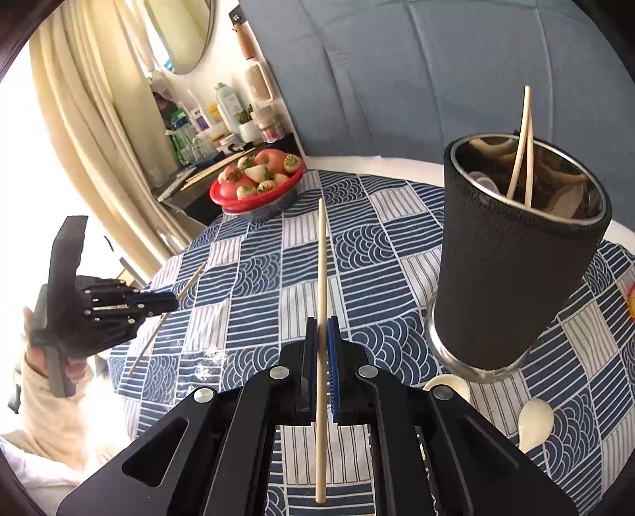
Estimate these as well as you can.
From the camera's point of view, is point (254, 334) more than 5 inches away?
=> Yes.
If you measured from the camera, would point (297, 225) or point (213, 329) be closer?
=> Point (213, 329).
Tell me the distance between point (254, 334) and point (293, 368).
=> 7.6 inches.
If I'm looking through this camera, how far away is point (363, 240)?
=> 12.4 inches.
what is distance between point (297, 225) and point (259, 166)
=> 4.7 inches.
